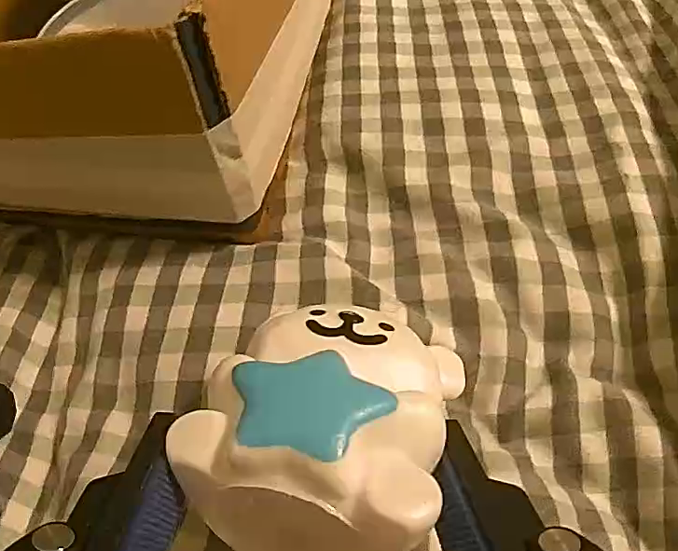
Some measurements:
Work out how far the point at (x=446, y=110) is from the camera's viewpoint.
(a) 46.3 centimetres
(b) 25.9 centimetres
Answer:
b
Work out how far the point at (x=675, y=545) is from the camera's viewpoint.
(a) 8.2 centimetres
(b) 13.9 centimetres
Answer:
b
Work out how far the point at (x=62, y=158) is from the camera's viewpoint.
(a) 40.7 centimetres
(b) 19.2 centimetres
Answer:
b
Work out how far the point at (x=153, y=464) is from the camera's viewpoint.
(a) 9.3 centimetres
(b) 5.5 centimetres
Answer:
a
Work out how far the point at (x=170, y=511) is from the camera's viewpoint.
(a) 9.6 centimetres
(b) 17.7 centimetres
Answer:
a
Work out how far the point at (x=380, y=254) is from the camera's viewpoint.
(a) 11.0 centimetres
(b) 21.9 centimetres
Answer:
b
